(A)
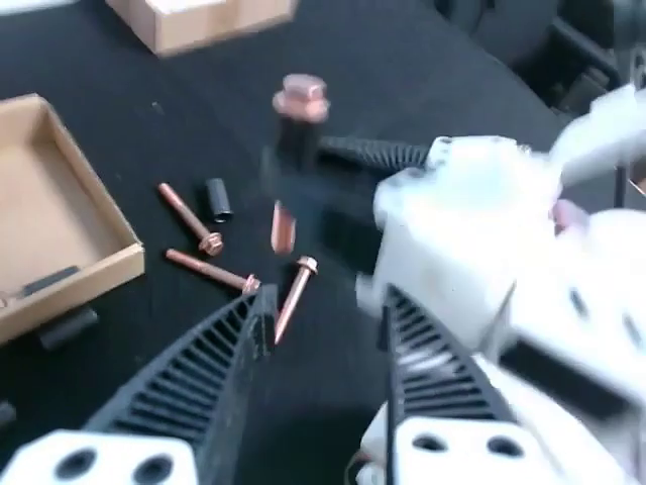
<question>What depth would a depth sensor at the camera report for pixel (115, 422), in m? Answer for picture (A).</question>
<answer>0.081m</answer>
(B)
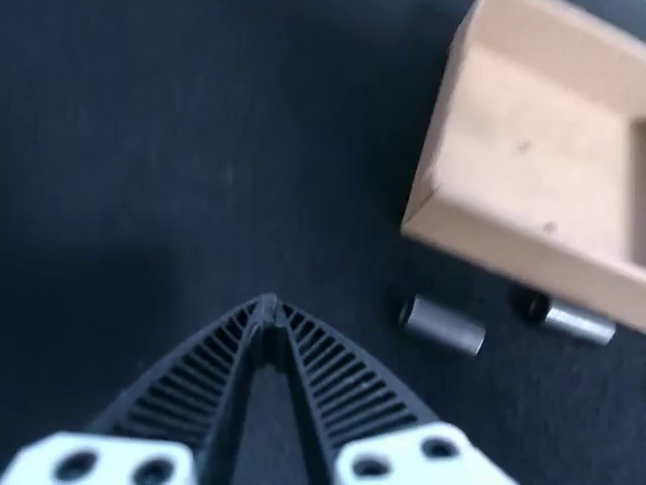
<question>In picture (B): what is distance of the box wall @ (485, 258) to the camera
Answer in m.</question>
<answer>0.212m</answer>
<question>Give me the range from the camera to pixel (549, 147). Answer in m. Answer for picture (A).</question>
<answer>0.613m</answer>
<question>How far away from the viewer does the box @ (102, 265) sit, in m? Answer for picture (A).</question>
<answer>0.324m</answer>
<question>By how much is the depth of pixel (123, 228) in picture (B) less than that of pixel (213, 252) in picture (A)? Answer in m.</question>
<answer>0.190m</answer>
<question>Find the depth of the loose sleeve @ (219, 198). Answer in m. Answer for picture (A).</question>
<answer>0.407m</answer>
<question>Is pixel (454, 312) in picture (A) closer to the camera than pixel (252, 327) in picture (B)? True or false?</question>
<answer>false</answer>
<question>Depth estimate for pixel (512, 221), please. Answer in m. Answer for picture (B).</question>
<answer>0.183m</answer>
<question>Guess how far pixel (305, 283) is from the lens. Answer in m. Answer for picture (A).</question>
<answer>0.387m</answer>
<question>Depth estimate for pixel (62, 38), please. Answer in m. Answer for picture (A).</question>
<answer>0.470m</answer>
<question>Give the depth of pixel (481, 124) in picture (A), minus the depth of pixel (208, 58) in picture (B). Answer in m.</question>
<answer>0.361m</answer>
